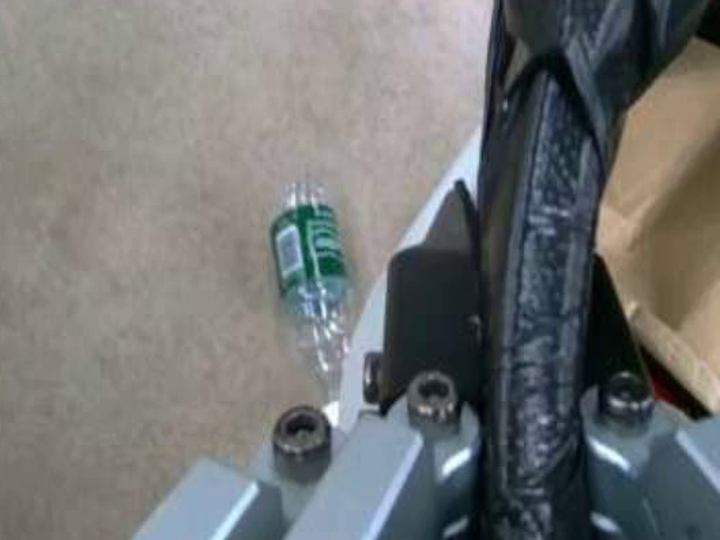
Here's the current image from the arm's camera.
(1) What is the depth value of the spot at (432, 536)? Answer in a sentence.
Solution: Relative to the camera, the spot at (432, 536) sits at a depth of 3.4 in.
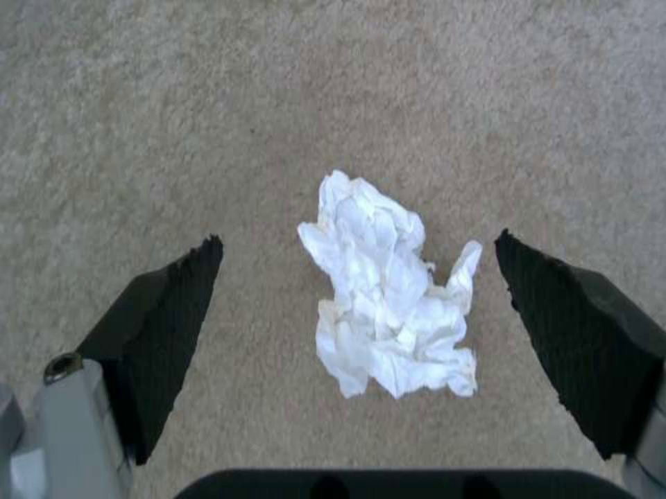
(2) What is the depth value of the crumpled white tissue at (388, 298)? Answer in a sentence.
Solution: Relative to the camera, the crumpled white tissue at (388, 298) sits at a depth of 6.3 in.
